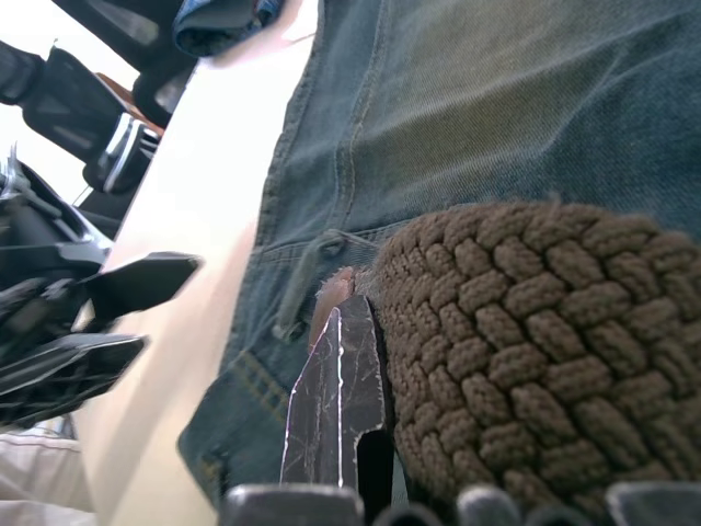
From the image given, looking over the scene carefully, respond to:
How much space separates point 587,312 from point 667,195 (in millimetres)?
72

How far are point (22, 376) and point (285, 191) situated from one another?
16.7 cm

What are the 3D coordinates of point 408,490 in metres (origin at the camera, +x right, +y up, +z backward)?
(0.008, -0.032, -0.060)

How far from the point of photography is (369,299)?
8.6cm

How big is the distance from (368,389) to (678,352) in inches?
1.74

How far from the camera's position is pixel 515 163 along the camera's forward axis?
0.152 metres

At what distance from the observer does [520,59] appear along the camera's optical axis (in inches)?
6.71

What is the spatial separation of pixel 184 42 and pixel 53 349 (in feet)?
1.564

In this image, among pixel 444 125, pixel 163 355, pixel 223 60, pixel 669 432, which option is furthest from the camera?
pixel 223 60

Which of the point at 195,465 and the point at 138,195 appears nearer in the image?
the point at 195,465

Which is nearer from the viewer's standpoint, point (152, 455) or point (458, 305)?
point (458, 305)

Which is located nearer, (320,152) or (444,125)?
(444,125)

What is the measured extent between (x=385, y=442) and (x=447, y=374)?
1.3 cm

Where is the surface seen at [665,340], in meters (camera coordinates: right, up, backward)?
(0.045, -0.011, -0.061)

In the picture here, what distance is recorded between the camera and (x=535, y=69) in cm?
16.3

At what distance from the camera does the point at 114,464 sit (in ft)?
1.066

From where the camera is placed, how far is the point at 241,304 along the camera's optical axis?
0.858 ft

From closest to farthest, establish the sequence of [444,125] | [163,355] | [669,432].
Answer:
[669,432] < [444,125] < [163,355]

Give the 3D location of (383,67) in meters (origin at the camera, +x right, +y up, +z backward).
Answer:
(0.019, 0.115, -0.250)

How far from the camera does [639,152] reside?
4.63 inches

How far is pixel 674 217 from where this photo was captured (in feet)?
0.347

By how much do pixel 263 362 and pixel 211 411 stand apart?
0.134ft

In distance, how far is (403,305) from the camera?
7.2 cm
